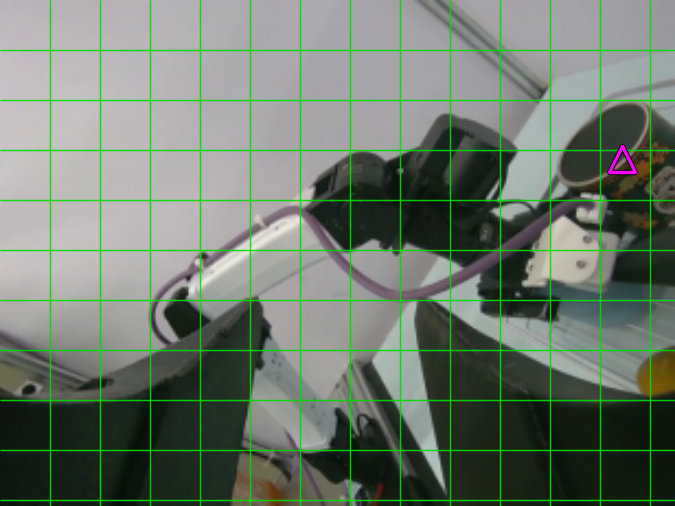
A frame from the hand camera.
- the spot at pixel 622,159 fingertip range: 14.9 inches
